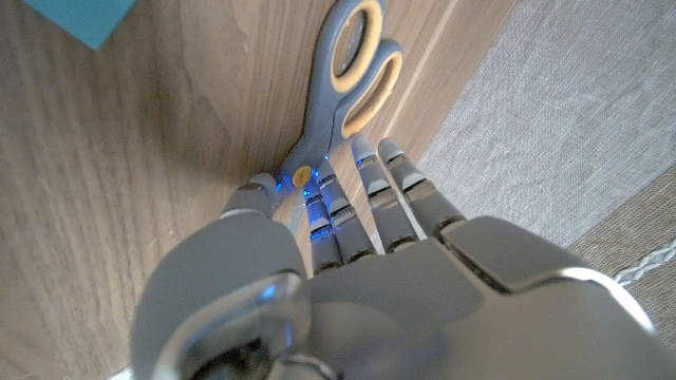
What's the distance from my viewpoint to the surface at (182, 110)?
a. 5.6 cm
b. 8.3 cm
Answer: b. 8.3 cm
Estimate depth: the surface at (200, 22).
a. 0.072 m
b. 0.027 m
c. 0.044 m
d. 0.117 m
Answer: a. 0.072 m
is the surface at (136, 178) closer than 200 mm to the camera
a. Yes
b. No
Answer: a. Yes
